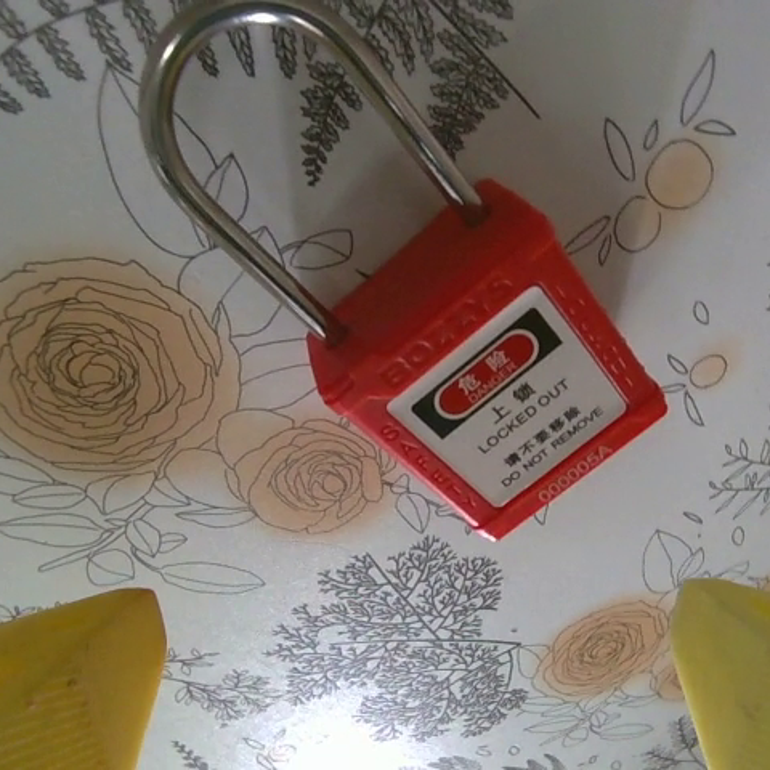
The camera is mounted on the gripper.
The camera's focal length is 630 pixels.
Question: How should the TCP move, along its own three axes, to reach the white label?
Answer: Move 1.5 cm right, 3.0 cm up and 1.4 cm forward.

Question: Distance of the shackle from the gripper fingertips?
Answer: Around 7.3 cm, I'd say.

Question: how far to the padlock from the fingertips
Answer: My estimate: 4.0 cm.

